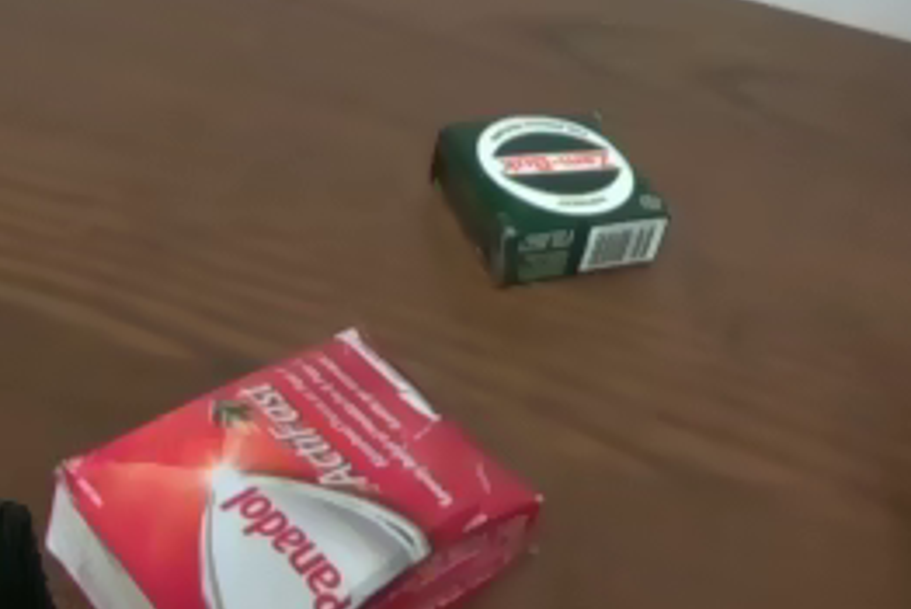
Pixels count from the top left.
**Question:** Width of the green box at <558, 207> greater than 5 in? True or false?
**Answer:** False.

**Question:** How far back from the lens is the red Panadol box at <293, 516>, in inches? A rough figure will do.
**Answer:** About 9 in from the camera.

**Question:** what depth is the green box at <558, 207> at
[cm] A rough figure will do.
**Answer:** Roughly 37 cm from the viewpoint.

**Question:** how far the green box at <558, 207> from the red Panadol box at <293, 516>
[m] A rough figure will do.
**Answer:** They're about 0.16 m apart.

